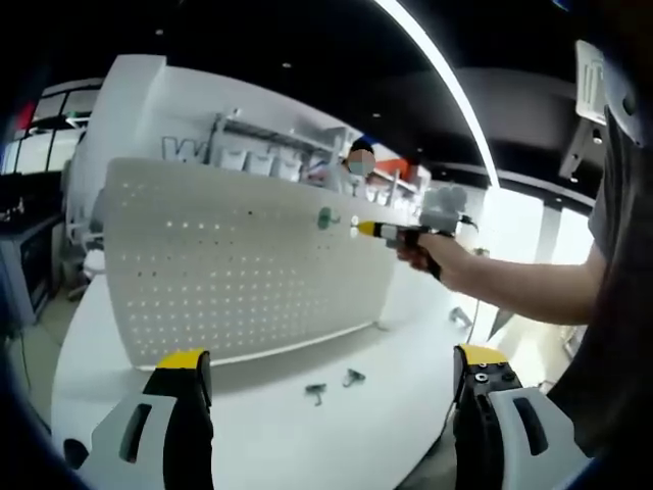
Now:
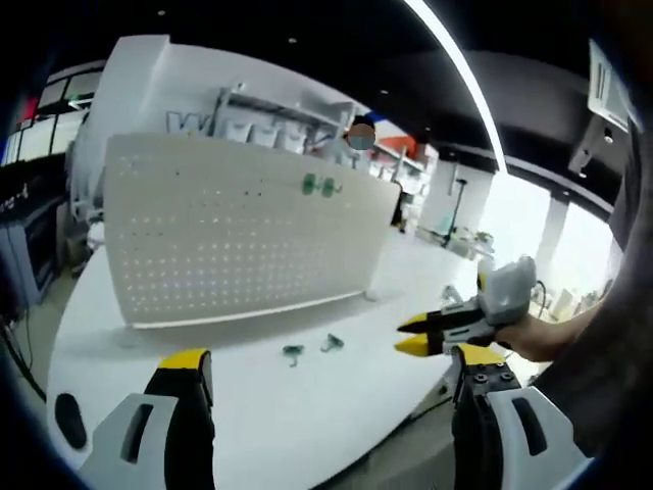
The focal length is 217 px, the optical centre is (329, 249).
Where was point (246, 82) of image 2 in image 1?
[241, 108]
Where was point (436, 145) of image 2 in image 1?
[428, 165]
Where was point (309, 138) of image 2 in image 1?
[305, 164]
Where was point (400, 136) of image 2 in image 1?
[392, 159]
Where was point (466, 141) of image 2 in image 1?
[458, 159]
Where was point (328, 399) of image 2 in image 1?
[357, 435]
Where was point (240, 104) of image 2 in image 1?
[235, 131]
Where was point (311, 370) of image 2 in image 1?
[335, 407]
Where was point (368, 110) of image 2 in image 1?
[361, 134]
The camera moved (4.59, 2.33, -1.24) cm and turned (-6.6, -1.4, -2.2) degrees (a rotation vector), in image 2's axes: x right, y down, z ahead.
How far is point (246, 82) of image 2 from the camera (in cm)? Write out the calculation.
Same point in image 1: (241, 108)
Lens distortion: too large to triangulate
Depth by eye ≈ 199.2 cm
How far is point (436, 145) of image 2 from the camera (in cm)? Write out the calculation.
Same point in image 1: (428, 165)
Lens distortion: too large to triangulate
Depth by eye ≈ 414.8 cm
